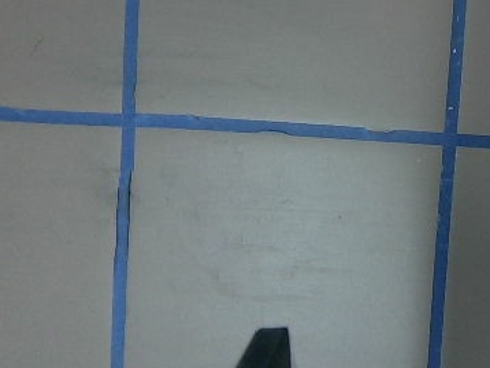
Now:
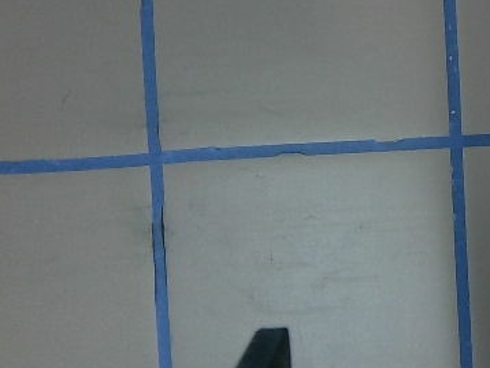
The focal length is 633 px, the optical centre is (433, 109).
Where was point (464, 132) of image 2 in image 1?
[459, 130]
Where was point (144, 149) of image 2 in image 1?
[117, 109]
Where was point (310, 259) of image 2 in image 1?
[282, 244]
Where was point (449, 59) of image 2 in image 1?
[453, 52]
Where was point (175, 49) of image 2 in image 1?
[162, 6]
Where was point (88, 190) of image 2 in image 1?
[53, 146]
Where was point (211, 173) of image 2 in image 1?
[187, 142]
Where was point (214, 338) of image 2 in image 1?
[172, 315]
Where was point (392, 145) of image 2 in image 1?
[382, 135]
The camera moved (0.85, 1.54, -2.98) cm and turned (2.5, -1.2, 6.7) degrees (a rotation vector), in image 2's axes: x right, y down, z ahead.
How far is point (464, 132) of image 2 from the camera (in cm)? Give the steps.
Match in image 1: (459, 130)
Lens distortion: small
Without the rotation = (459, 130) rotated by (-2.5, 1.2, -6.7) degrees = (476, 154)
Shift in y = 154 - 132 = 22 px
Pixels from centre = 154 - 109 = 45 px
Depth = (focal length · move down - pixels from centre · move ahead) / shift = (633 · 1.54 - 45 · (-2.98)) / 22 = (974.82 - (-134.1)) / 22 = 1108.92 / 22 = 50.4 cm
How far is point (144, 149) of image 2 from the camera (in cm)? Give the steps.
Match in image 1: (117, 109)
Lens distortion: small
Without the rotation = (117, 109) rotated by (-2.5, 1.2, -6.7) degrees = (136, 172)
Shift in y = 172 - 149 = 23 px
Pixels from centre = 172 - 109 = 63 px
Depth = (focal length · move down - pixels from centre · move ahead) / shift = (633 · 1.54 - 63 · (-2.98)) / 23 = (974.82 - (-187.74)) / 23 = 1162.56 / 23 = 50.5 cm
